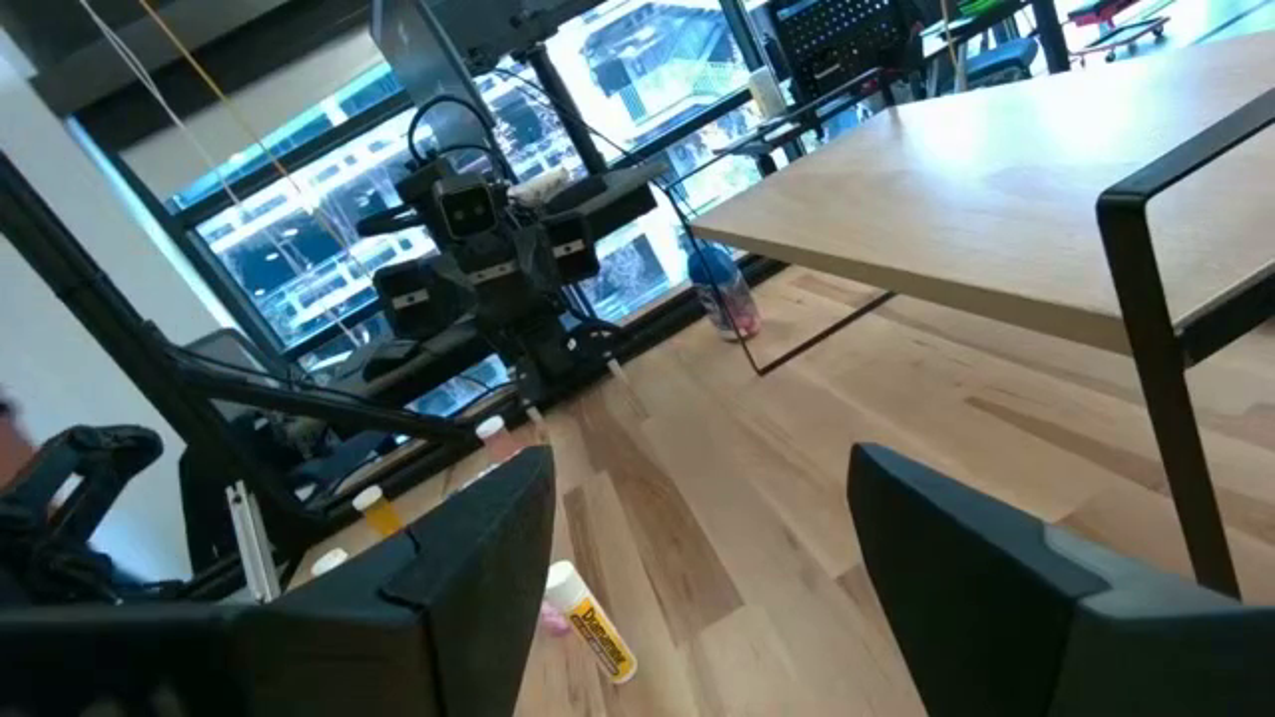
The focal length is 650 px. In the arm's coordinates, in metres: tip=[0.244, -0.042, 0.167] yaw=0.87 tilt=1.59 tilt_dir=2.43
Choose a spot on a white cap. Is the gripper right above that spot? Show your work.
White cap: at (564, 586)
Where the gripper would land: below the picture
Offset right in the picture ≈ -0.116 m
Offset up in the picture ≈ 0.159 m
Picture right, in the arm's axes = (cos(yaw), sin(yaw)) = (cos(0.87), sin(0.87)) = (0.645, 0.764)
Picture up, in the arm's axes = (-sin(yaw), cos(yaw)) = (-0.764, 0.645)
Move = offset right × picture right + offset up × picture up = -0.116 × (0.645, 0.764) + 0.159 × (-0.764, 0.645) = (-0.196, 0.014) m
Goal = tip + move = (0.244, -0.042) + (-0.196, 0.014) = (0.048, -0.028) m
Length of the move = √((-0.196)² + 0.014²) = 0.196 m
Lined up (within 0.02 m)? 0.196 ≥ 0.02, so no
